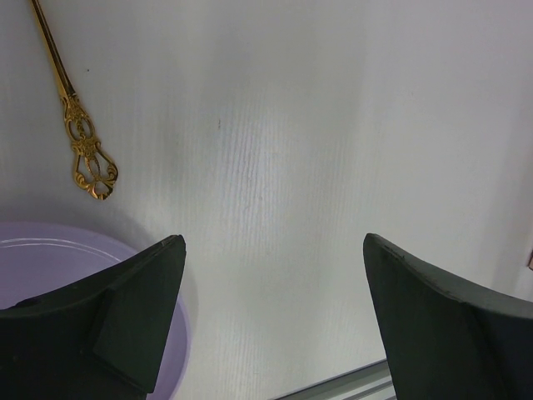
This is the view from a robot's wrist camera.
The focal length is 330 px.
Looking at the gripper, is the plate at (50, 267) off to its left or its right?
Left.
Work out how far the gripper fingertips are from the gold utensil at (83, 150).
Roughly 13.5 cm.
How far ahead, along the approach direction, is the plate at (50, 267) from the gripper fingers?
Roughly 1.6 cm.
